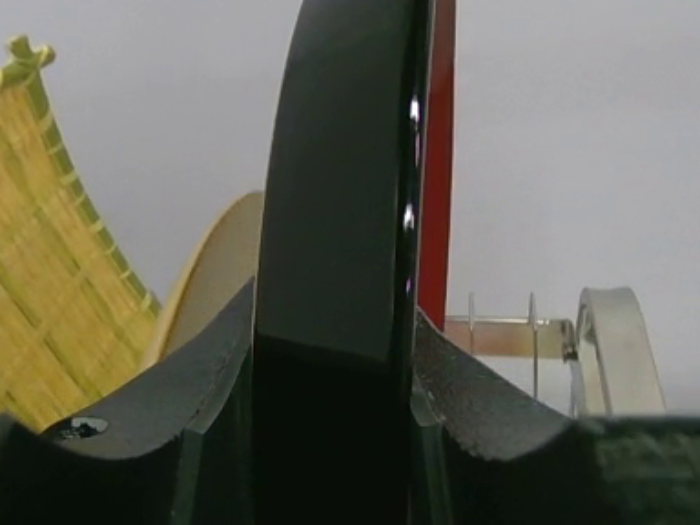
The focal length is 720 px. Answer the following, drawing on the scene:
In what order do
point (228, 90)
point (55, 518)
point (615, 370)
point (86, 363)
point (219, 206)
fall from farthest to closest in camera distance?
point (219, 206) → point (228, 90) → point (86, 363) → point (615, 370) → point (55, 518)

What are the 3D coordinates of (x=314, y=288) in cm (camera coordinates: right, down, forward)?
(-0.5, 0.4, 10.2)

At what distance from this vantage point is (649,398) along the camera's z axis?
0.892 ft

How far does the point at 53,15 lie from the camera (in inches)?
21.17

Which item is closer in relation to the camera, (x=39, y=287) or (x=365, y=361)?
(x=365, y=361)

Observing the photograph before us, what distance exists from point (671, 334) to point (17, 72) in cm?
63.2

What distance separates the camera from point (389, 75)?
100 millimetres

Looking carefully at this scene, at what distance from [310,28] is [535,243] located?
1.837ft

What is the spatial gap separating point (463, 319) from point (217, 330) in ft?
0.944

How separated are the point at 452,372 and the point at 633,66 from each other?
1.656 ft

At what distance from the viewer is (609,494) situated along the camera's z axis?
0.035 m

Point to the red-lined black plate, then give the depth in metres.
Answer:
(345, 303), 0.099 metres

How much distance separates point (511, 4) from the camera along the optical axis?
50.4cm

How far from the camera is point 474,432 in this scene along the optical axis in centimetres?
7.2

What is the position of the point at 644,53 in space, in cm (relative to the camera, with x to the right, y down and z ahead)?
(21.7, -15.4, 52.1)

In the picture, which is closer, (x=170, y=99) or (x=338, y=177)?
(x=338, y=177)

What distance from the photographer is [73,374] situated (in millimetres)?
321

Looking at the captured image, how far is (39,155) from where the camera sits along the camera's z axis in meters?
0.304
